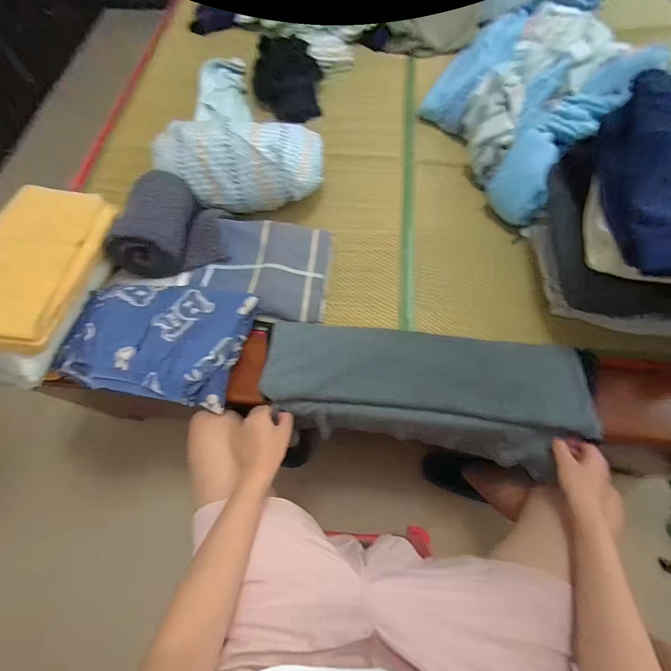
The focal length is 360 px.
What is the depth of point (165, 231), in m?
0.624
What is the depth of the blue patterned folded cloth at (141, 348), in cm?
57.8
